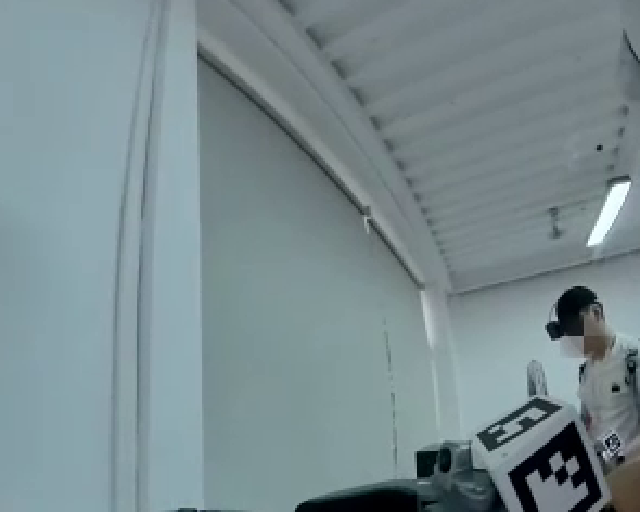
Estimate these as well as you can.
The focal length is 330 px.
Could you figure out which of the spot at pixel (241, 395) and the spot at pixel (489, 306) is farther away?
spot at pixel (489, 306)
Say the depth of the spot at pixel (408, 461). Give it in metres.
2.05
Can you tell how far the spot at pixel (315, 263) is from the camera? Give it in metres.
1.50
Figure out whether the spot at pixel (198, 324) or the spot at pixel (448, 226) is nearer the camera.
spot at pixel (198, 324)
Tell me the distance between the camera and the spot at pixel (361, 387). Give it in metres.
1.56
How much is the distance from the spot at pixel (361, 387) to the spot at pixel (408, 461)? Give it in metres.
0.98
